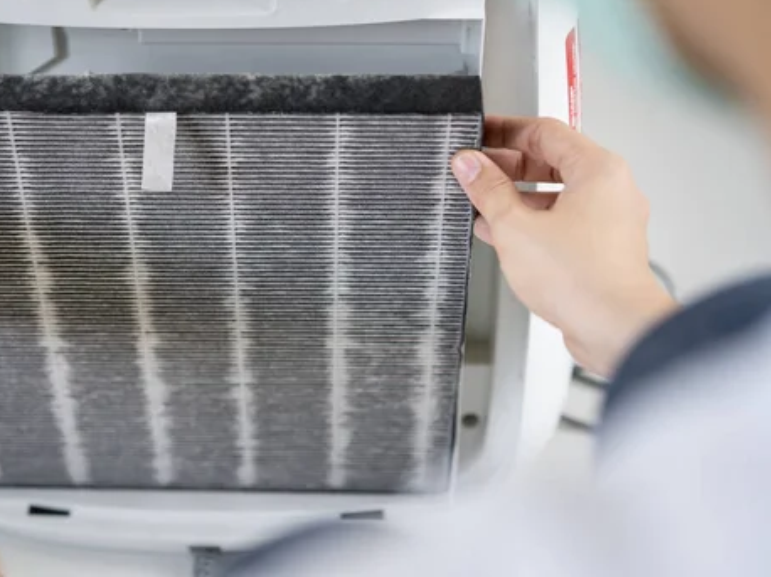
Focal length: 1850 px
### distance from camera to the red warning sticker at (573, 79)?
47 inches

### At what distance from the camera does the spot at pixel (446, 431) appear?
51 inches

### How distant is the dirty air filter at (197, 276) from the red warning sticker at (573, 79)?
11 inches

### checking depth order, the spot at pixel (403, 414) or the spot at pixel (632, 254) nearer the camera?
the spot at pixel (632, 254)

